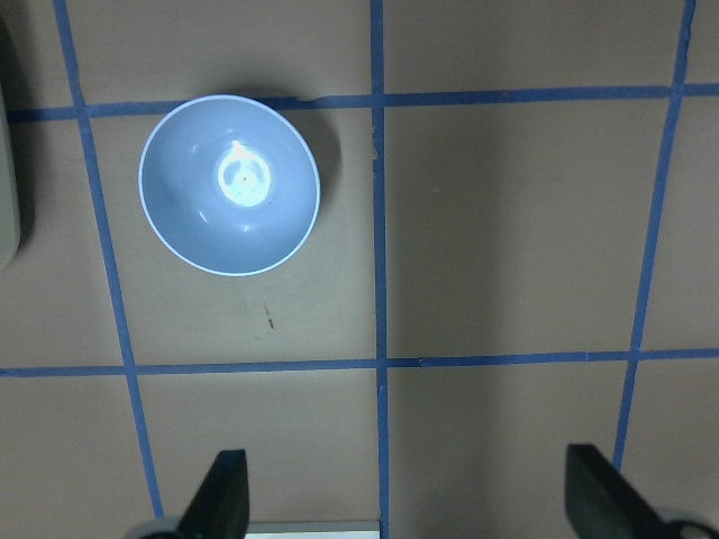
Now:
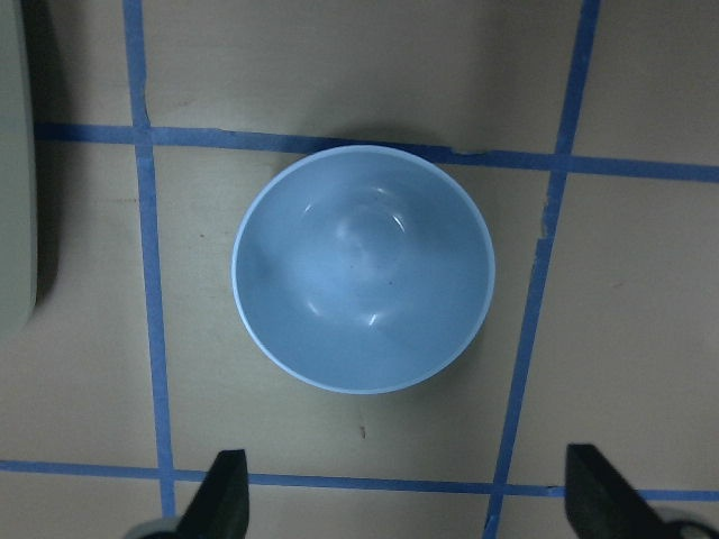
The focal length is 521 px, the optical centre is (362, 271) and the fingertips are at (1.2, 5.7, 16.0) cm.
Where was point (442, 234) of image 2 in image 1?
[286, 160]
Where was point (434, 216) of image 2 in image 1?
[282, 146]
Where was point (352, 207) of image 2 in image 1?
[228, 148]
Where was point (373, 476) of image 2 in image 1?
[285, 359]
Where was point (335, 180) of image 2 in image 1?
[205, 125]
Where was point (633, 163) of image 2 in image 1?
[430, 94]
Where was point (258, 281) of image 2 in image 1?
[166, 206]
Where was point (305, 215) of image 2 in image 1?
[194, 156]
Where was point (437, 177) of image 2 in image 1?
[272, 116]
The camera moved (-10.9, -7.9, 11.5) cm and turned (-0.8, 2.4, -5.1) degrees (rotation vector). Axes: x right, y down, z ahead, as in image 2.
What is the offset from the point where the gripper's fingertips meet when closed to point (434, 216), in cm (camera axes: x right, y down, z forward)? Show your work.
Match in image 1: (282, 146)
Lens distortion: small
With the camera's turn undone = (282, 146) rotated by (0.8, -2.4, 5.1) degrees = (271, 130)
Parallax in x = 271 - 434 = -163 px
Pixels from centre = 271 - 362 = -91 px
Depth = (focal length · move right - pixels from centre · move ahead) / parallax = (521 · (-10.9) - (-91) · 11.5) / (-163) = (-5678.9 - (-1046.5)) / (-163) = -4632.4 / (-163) = 28.4 cm
Right of the camera = (x - centre x) · depth / focal length = (434 - 362) · 28.4 / 521 = 3.9 cm
Down from the camera = (y - centre y) · depth / focal length = (216 - 271) · 28.4 / 521 = -3.0 cm
Offset = (right, down, depth) - fingertips = (3.9, -3.0, 28.4) - (1.2, 5.7, 16.0) = (2.7, -8.7, 12.4) cm
If I closed now, would that point be between the fingertips? no
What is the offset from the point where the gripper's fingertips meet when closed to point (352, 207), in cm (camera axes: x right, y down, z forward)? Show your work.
Match in image 1: (228, 148)
Lens distortion: small
With the camera's turn undone = (228, 148) rotated by (0.8, -2.4, 5.1) degrees = (216, 126)
Parallax in x = 216 - 352 = -136 px
Pixels from centre = 216 - 362 = -146 px
Depth = (focal length · move right - pixels from centre · move ahead) / parallax = (521 · (-10.9) - (-146) · 11.5) / (-136) = (-5678.9 - (-1679)) / (-136) = -3999.9 / (-136) = 29.4 cm
Right of the camera = (x - centre x) · depth / focal length = (352 - 362) · 29.4 / 521 = -0.6 cm
Down from the camera = (y - centre y) · depth / focal length = (207 - 271) · 29.4 / 521 = -3.6 cm
Offset = (right, down, depth) - fingertips = (-0.6, -3.6, 29.4) - (1.2, 5.7, 16.0) = (-1.8, -9.3, 13.4) cm
If I closed now, would that point be between the fingertips? no
